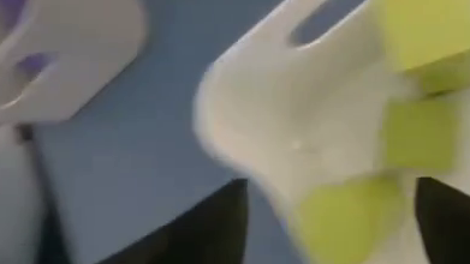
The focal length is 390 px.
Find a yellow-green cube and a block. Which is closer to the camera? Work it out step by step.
Yellow-green cube: at (428, 9), depth ≈ 12.1 cm
Block: at (420, 123), depth ≈ 16.2 cm
Compare the depths: 12.1 < 16.2
Answer: yellow-green cube
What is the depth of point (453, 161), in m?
0.16
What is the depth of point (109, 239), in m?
0.27
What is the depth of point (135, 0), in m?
0.27
